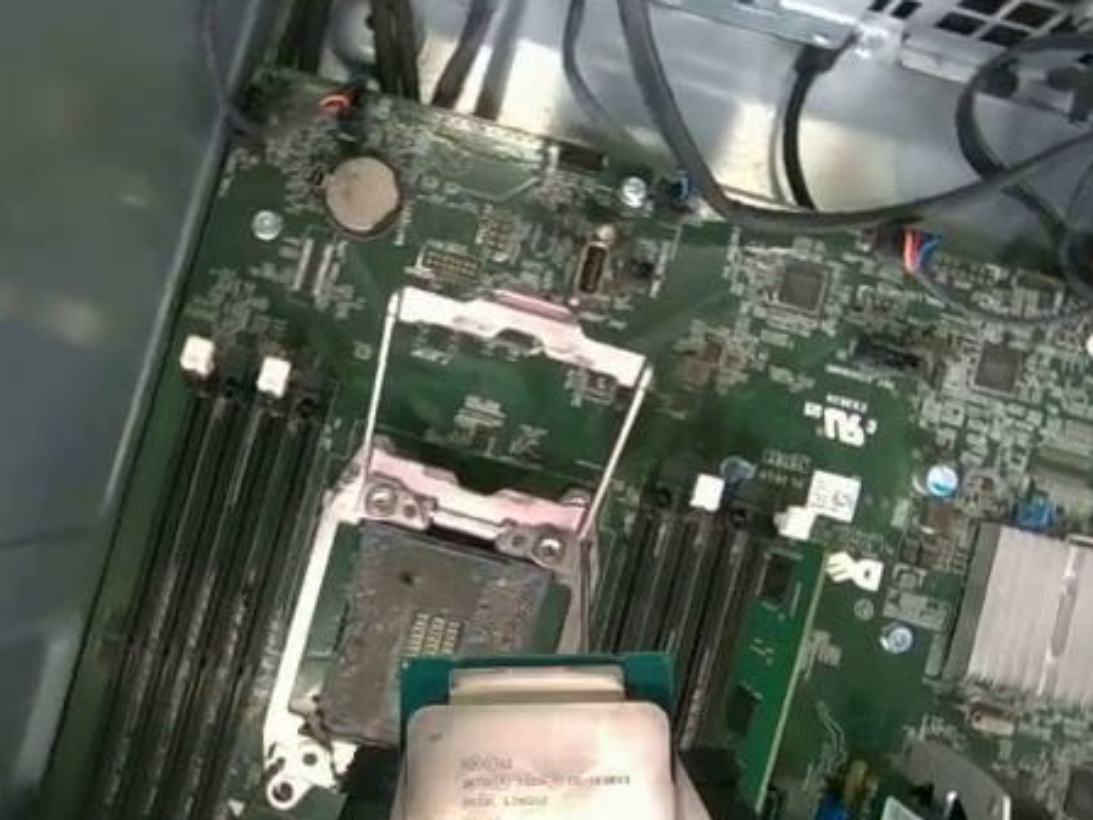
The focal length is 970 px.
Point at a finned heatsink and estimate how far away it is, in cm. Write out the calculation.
Position in the image: (1042, 623)
Edge pixels: (1034, 702), (1072, 543)
Apparent span = sqrt((1072 - 1034)**2 + (702 - 543)**2) = 163 px
Actual span ~ 4.3 cm
Depth = focal length * actual span / apparent span = 970 * 4.3 / 163 = 25.6 cm
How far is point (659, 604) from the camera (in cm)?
25.8
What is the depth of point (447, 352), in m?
0.264
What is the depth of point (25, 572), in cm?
21.9
